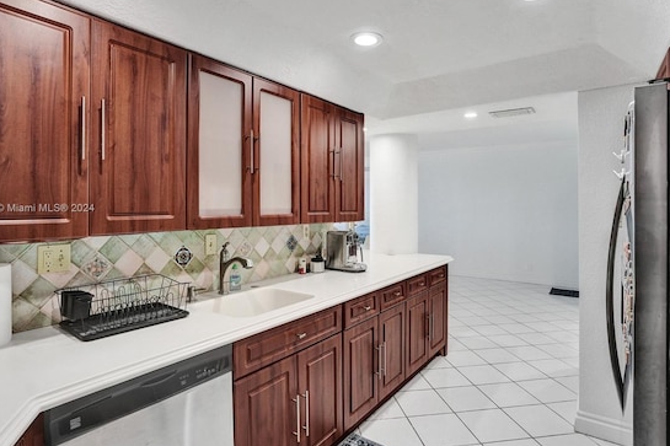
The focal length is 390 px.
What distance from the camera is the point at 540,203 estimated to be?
656 cm

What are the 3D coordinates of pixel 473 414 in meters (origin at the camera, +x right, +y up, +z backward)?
(0.93, -1.29, -2.68)

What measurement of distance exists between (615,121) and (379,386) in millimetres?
2251

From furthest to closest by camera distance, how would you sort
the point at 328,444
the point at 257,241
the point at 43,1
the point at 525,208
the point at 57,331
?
the point at 525,208
the point at 257,241
the point at 328,444
the point at 57,331
the point at 43,1

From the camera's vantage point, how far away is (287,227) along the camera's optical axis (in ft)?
9.39

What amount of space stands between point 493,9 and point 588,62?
0.85 meters

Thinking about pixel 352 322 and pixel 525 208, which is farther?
pixel 525 208

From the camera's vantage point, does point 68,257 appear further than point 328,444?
No

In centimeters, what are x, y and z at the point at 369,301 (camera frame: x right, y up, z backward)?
(22, -50, -249)

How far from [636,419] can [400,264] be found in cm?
235

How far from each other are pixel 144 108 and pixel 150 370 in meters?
1.05

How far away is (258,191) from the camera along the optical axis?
86.8 inches

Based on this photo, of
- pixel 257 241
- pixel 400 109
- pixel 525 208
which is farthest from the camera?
pixel 525 208

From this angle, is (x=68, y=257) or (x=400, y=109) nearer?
(x=68, y=257)

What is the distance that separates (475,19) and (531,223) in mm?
5494

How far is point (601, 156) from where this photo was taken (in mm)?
2447

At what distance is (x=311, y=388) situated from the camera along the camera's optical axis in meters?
2.04

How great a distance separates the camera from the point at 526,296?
5.86 meters

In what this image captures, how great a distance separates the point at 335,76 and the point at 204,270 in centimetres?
147

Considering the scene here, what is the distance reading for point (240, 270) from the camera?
8.10 ft

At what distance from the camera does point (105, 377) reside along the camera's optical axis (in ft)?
3.97

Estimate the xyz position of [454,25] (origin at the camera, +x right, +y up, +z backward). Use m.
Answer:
(0.62, 1.03, -1.99)

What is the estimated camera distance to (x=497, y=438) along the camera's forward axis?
2.42 metres
